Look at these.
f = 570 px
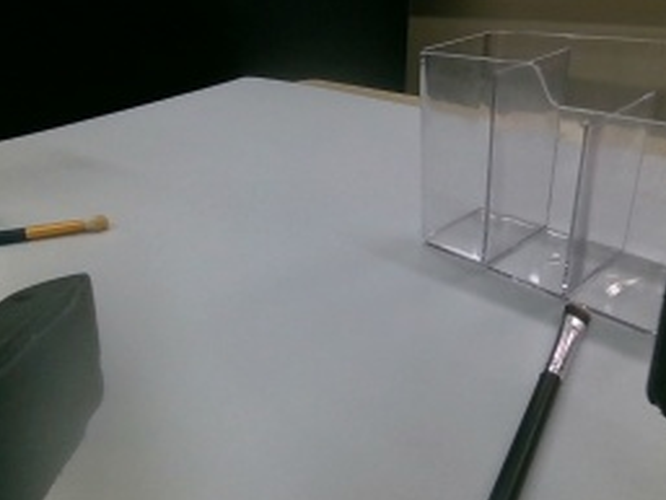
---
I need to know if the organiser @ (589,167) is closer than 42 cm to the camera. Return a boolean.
true
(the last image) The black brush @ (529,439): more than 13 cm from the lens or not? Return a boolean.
true
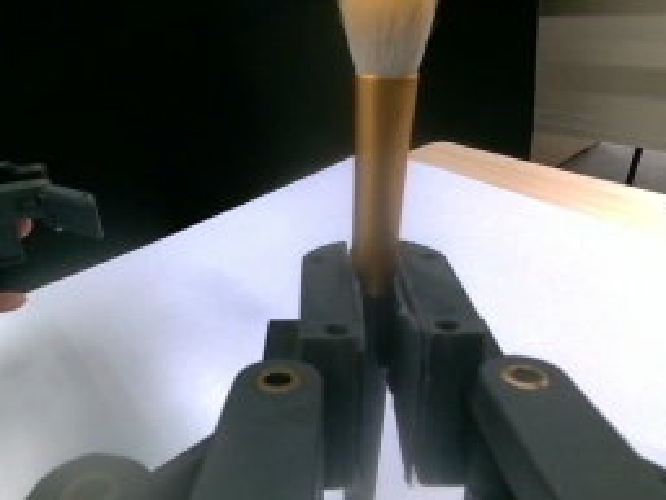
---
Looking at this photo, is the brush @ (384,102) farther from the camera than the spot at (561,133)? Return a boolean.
false
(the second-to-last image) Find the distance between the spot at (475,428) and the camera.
18.9 cm
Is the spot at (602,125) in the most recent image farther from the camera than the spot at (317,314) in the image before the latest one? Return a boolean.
true
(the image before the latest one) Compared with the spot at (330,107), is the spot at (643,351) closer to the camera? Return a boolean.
true
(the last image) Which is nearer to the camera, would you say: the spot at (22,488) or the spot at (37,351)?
the spot at (22,488)
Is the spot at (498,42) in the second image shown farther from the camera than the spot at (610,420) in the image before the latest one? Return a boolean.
true
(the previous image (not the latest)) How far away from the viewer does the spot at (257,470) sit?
18.0 cm
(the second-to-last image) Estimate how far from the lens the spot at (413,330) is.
23.9 cm
